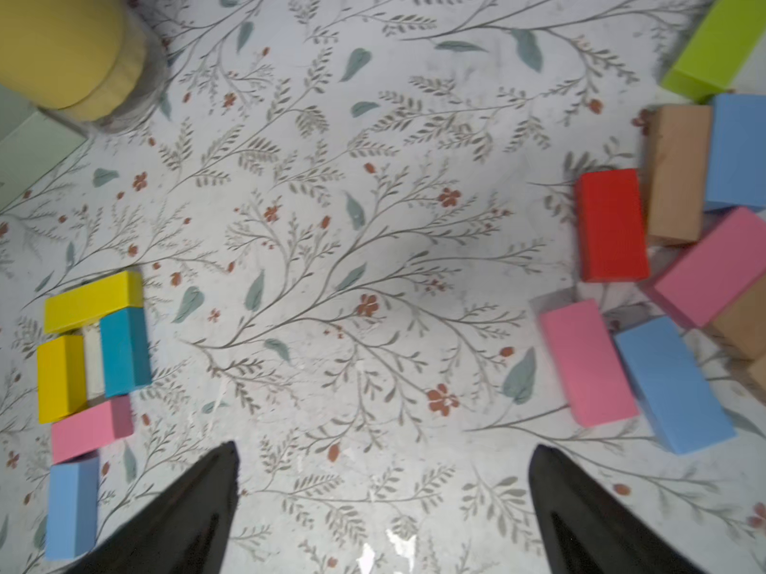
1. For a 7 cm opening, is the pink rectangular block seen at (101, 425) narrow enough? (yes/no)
yes
